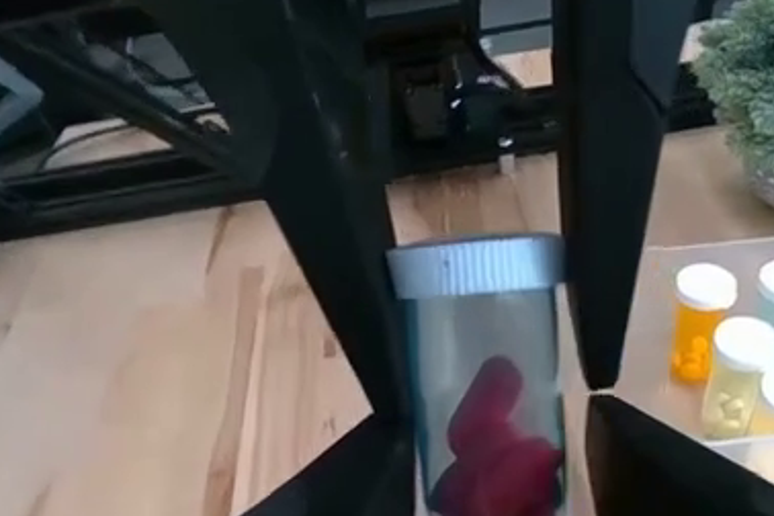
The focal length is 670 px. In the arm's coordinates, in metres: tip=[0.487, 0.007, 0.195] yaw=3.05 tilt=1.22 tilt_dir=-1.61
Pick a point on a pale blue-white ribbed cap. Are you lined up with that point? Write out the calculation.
Pale blue-white ribbed cap: at (486, 265)
Where the gripper would land, going straight down: (512, 417)
Gap right in the image ≈ -0.002 m
Gap up in the image ≈ -0.003 m
Image right, in the arm's axes = (cos(yaw), sin(yaw)) = (cos(3.05), sin(3.05)) = (-0.996, 0.091)
Image up, in the arm's axes = (-sin(yaw), cos(yaw)) = (-0.091, -0.996)
Move = gap right × image right + gap up × image up = -0.002 × (-0.996, 0.091) + (-0.003) × (-0.091, -0.996) = (0.002, 0.003) m
Goal = tip + move = (0.487, 0.007) + (0.002, 0.003) = (0.489, 0.010) m
Distance to move = √(0.002² + 0.003²) = 0.004 m
Lined up (within 0.02 m)? 0.004 < 0.02, so yes
